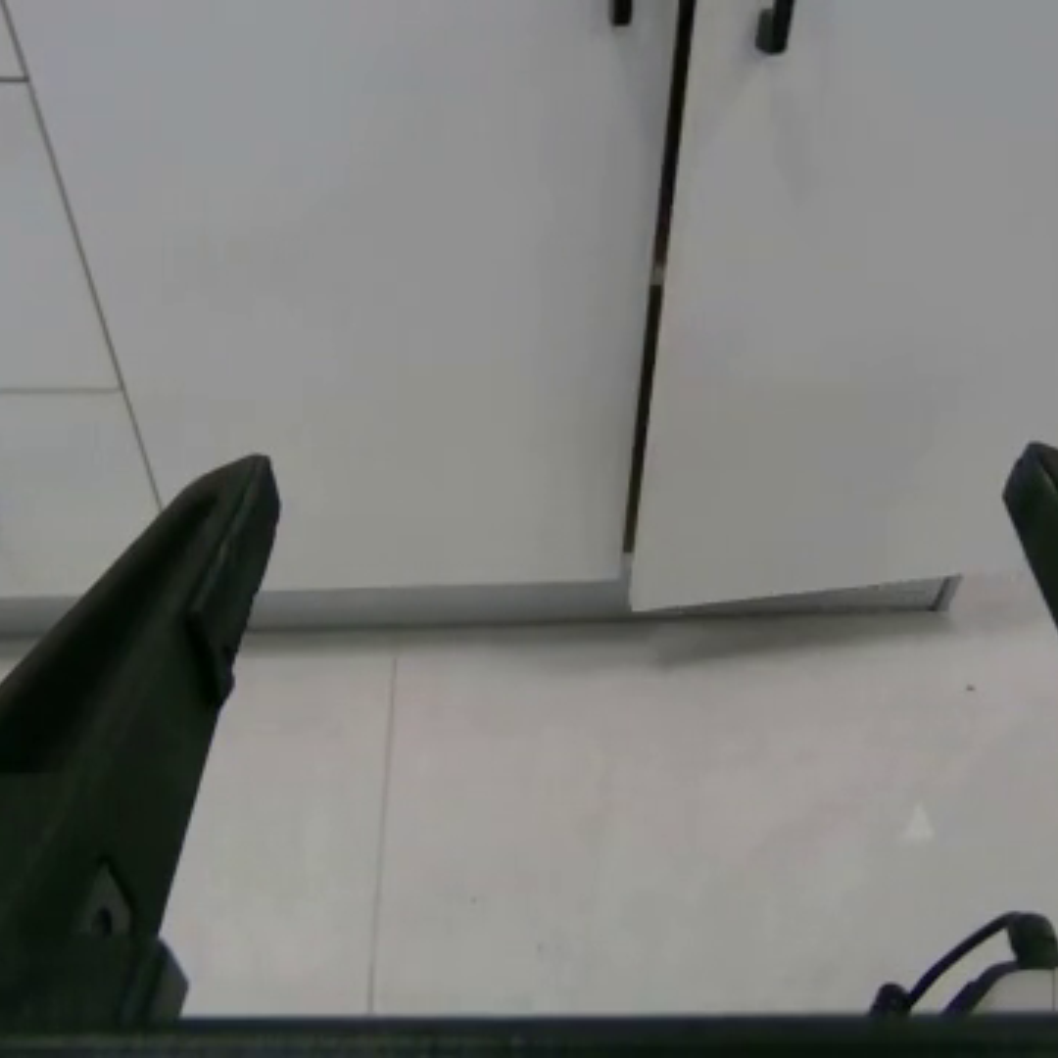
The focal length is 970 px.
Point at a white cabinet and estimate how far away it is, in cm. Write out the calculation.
Location: (380, 265)
Edge pixels: (101, 295), (645, 295)
Apparent span = 645 - 101 = 544 px
Physical span: about 37.1 cm
Distance from the camera = focal length * physical span / apparent span = 970 * 37.1 / 544 = 66.2 cm
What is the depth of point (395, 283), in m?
0.66
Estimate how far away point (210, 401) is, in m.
0.71
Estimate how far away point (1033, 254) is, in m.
0.68
